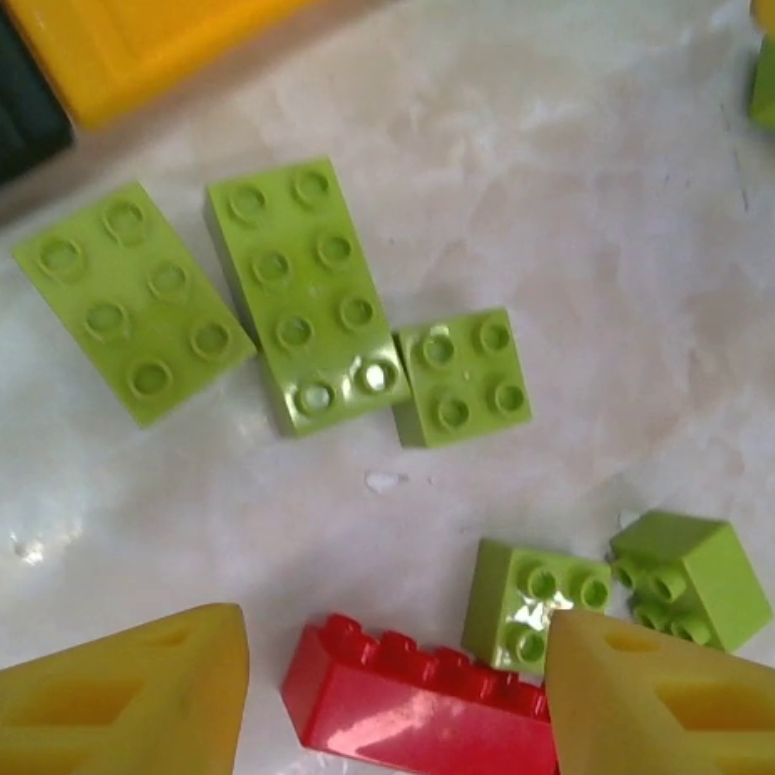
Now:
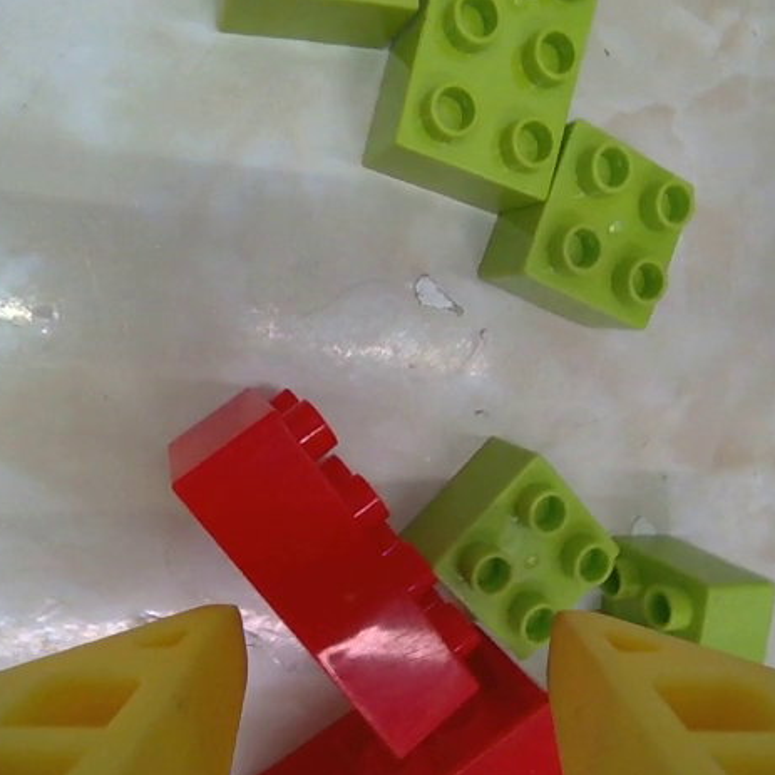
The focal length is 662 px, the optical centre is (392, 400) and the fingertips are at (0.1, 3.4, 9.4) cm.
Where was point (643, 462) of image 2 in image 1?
[598, 476]
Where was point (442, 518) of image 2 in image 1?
[480, 619]
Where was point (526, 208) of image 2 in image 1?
[404, 403]
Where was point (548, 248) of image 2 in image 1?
[433, 422]
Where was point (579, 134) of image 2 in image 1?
[406, 338]
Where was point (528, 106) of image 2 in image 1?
[361, 350]
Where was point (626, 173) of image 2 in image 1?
[451, 343]
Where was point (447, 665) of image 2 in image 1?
[534, 730]
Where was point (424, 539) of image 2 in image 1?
[477, 642]
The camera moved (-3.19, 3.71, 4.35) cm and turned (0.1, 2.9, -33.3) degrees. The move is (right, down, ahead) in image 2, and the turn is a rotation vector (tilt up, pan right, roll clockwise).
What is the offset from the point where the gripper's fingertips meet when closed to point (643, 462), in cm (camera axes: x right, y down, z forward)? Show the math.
Match in image 1: (598, 476)
Lens distortion: small
Corrected for the turn = (598, 476) rotated by (-0.1, -2.9, 33.3) degrees = (489, 566)
Disparity in x = 489 − 643 = -154 px
Pixels from centre = 489 − 392 = 97 px
Depth = (focal length × move right − pixels from centre × move ahead) / disparity = (662 × (-3.19) − 97 × 4.35) / (-154) = (-2111.78 − 421.95) / (-154) = -2533.73 / (-154) = 16.5 cm
Right of the camera = (x − centre x) × depth / focal length = (643 − 392) × 16.5 / 662 = 6.3 cm
Down from the camera = (y − centre y) × depth / focal length = (462 − 400) × 16.5 / 662 = 1.5 cm
From the fingertips = (right, down, depth) − fingertips = (6.3, 1.5, 16.5) − (0.1, 3.4, 9.4) = (6.2, -1.9, 7.1) cm
Between the fingers? no
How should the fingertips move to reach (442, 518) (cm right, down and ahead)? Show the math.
Match in image 1: (480, 619)
Lens distortion: small
Corrected for the turn = (480, 619) rotated by (-0.1, -2.9, 33.3) degrees = (313, 623)
Disparity in x = 313 − 442 = -129 px
Pixels from centre = 313 − 392 = -79 px
Depth = (focal length × move right − pixels from centre × move ahead) / disparity = (662 × (-3.19) − (-79) × 4.35) / (-129) = (-2111.78 − (-343.65)) / (-129) = -1768.13 / (-129) = 13.7 cm
Right of the camera = (x − centre x) × depth / focal length = (442 − 392) × 13.7 / 662 = 1.0 cm
Down from the camera = (y − centre y) × depth / focal length = (518 − 400) × 13.7 / 662 = 2.4 cm
From the fingertips = (right, down, depth) − fingertips = (1.0, 2.4, 13.7) − (0.1, 3.4, 9.4) = (0.9, -1.0, 4.3) cm
Between the fingers? no
